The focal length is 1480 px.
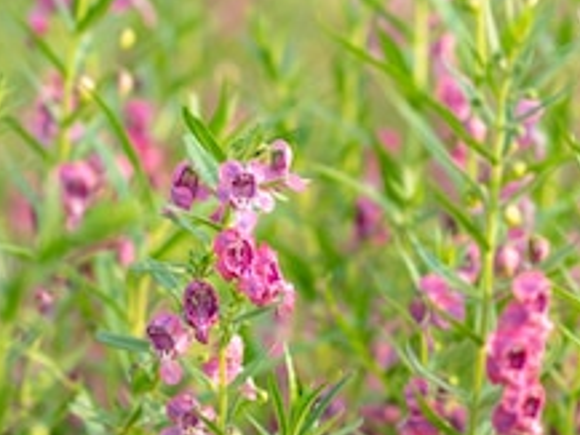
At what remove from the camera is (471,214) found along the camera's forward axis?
2.59 m

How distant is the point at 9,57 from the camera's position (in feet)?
15.2

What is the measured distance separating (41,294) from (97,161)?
15.8 inches

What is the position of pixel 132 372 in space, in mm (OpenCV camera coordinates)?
(-272, 271, 2662)

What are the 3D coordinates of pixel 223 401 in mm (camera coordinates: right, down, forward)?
(-96, 270, 2216)

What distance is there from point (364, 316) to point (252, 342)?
1.87ft

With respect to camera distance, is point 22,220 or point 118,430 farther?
point 22,220

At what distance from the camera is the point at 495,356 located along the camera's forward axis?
7.28ft

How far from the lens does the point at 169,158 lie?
13.2ft

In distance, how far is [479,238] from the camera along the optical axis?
7.70 ft

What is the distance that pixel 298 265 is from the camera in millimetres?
3004

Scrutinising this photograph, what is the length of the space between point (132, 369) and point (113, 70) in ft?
3.47

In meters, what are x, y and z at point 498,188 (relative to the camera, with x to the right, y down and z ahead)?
(0.33, -0.05, 2.36)

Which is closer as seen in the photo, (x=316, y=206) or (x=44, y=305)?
(x=44, y=305)

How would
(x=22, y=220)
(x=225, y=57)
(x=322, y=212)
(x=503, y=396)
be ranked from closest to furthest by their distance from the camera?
(x=503, y=396), (x=322, y=212), (x=22, y=220), (x=225, y=57)

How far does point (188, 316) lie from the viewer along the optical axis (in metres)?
2.20

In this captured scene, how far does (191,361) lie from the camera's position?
2289 mm

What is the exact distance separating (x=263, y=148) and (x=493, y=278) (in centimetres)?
45

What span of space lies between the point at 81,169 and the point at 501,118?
86 centimetres

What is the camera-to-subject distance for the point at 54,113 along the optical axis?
2984 millimetres

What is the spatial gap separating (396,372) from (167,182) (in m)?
0.99

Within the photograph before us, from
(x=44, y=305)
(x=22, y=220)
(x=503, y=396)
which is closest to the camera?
(x=503, y=396)

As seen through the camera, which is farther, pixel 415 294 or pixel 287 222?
pixel 287 222
